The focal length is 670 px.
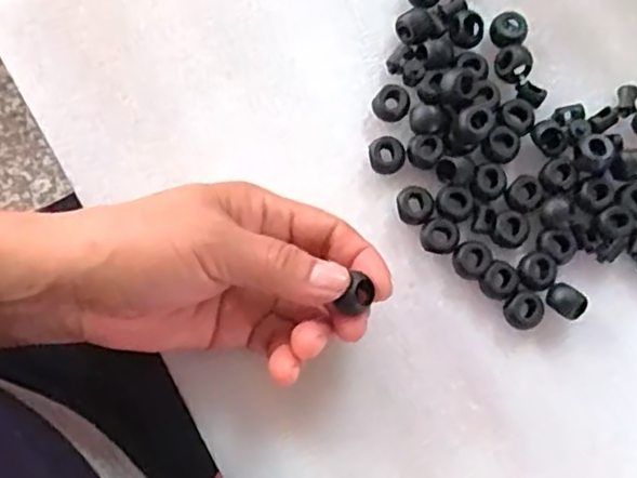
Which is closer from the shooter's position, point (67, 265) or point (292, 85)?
point (67, 265)

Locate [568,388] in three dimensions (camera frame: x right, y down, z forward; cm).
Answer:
(11.6, 6.9, 31.0)

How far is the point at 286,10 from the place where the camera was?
335 mm

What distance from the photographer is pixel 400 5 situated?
0.339 meters

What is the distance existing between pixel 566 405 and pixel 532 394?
0.64 inches

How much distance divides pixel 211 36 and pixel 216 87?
2.6 centimetres

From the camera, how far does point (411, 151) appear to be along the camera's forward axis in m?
0.318

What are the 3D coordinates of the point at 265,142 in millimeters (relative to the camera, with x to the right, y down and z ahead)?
(-26, -47, 327)

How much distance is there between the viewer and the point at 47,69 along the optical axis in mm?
323

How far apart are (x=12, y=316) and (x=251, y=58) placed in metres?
0.163

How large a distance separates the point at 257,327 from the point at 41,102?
5.99 inches

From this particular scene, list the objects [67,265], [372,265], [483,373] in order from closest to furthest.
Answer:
[67,265]
[372,265]
[483,373]

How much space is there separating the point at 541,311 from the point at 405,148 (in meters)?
0.099

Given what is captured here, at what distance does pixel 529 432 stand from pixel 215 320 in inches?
5.99

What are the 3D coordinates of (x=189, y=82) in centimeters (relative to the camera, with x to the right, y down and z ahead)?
(-6.3, -7.7, 33.0)

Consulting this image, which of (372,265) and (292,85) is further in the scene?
(292,85)

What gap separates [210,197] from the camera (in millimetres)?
274

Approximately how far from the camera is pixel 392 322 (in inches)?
12.42

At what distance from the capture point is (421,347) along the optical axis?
0.315m

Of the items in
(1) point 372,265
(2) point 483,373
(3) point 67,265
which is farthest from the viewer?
(2) point 483,373

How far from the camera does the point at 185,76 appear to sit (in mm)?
330

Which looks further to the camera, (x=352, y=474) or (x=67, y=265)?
(x=352, y=474)

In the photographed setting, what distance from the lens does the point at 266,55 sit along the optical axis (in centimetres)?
33.3
